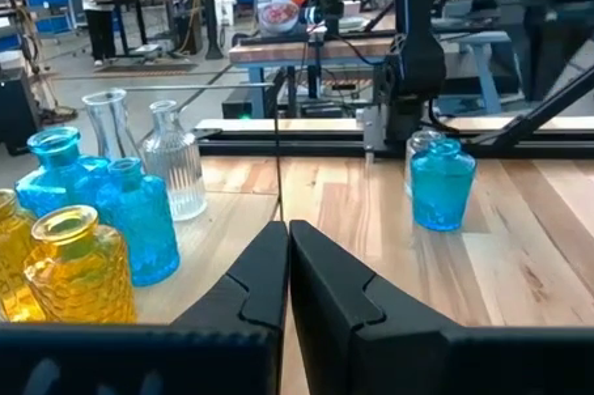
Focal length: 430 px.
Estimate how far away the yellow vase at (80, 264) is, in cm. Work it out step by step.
True size ~ 7.1 cm
Endpoints: (26, 264), (127, 264)
Apparent size = 127 - 26 = 101 px
Depth = focal length * true size / apparent size = 430 * 7.1 / 101 = 30.2 cm
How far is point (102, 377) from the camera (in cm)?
3.5
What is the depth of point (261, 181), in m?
0.644
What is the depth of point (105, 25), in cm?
491.4
